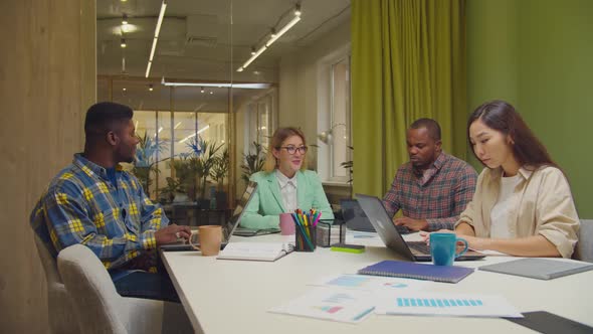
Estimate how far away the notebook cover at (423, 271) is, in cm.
140.2
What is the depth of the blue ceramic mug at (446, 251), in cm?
150.1
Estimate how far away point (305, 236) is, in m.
1.90
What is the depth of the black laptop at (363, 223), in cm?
256.8
